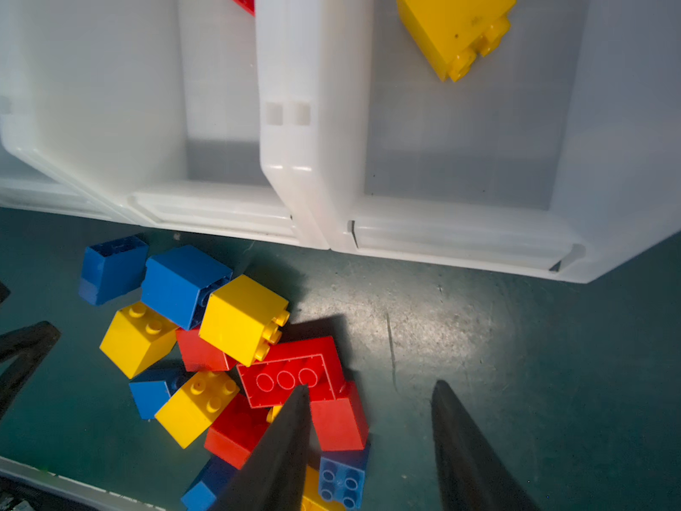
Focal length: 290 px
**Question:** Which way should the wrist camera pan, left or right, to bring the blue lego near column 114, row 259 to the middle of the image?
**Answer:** left

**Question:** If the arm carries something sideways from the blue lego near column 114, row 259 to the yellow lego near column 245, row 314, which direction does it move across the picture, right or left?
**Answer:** right

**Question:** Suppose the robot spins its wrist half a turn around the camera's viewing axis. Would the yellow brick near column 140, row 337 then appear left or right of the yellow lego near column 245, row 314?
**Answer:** right

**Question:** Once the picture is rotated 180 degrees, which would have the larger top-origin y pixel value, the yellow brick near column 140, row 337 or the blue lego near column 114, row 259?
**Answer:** the blue lego

